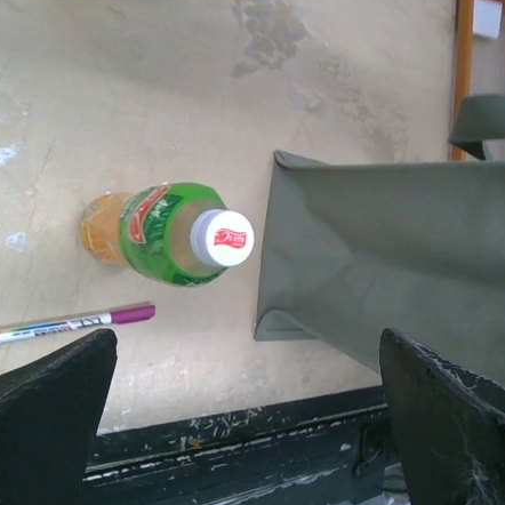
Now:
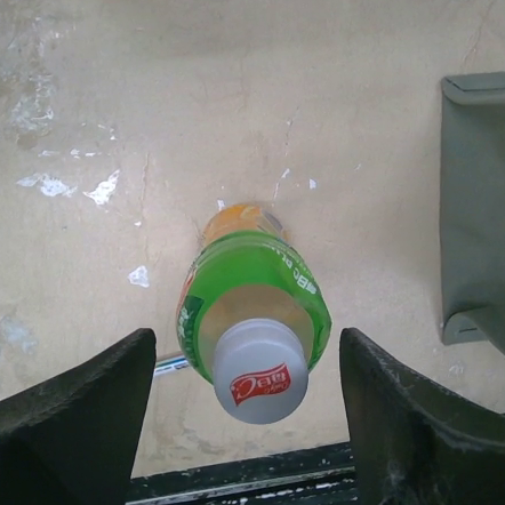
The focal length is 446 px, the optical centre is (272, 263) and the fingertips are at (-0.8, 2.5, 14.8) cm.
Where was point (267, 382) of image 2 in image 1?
[234, 239]
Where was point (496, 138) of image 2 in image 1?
[305, 193]
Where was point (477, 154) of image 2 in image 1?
[292, 203]
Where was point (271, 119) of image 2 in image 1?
[161, 141]
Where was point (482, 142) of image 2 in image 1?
[296, 195]
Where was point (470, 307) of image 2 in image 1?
[278, 308]
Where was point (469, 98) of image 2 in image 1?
[291, 165]
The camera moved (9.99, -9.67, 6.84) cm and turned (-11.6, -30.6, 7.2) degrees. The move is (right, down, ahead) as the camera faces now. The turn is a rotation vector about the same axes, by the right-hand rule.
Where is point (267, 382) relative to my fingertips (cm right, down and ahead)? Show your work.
Match in image 1: (234, 239)
Lens distortion: small
Corrected for the turn = (234, 239) rotated by (11.6, 30.6, -7.2) degrees = (480, 125)
Disparity in y = 125 - 382 = -257 px
Pixels from centre = 125 - 263 = -138 px
Depth = (focal length × move down - pixels from centre × move ahead) / disparity = (446 × (-9.67) - (-138) × 6.84) / (-257) = (-4312.82 - (-943.92)) / (-257) = -3368.9 / (-257) = 13.1 cm
Right of the camera = (x - centre x) × depth / focal length = (267 - 272) × 13.1 / 446 = -0.1 cm
Down from the camera = (y - centre y) × depth / focal length = (382 - 263) × 13.1 / 446 = 3.5 cm
Offset = (right, down, depth) - fingertips = (-0.1, 3.5, 13.1) - (-0.8, 2.5, 14.8) = (0.7, 1.0, -1.7) cm
Would the fingertips close on that exact spot? yes
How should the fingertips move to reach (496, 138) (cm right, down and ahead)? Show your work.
Match in image 1: (305, 193)
Lens distortion: small
Corrected for the turn = (305, 193) rotated by (11.6, 30.6, -7.2) degrees = (575, 45)
Disparity in y = 45 - 138 = -93 px
Pixels from centre = 45 - 263 = -218 px
Depth = (focal length × move down - pixels from centre × move ahead) / disparity = (446 × (-9.67) - (-218) × 6.84) / (-93) = (-4312.82 - (-1491.12)) / (-93) = -2821.7 / (-93) = 30.3 cm
Right of the camera ≈ 15.4 cm
Down from the camera ≈ -8.6 cm
Offset = (right, down, depth) - fingertips = (15.4, -8.6, 30.3) - (-0.8, 2.5, 14.8) = (16.2, -11.1, 15.5) cm
Would the fingertips close on that exact spot? no
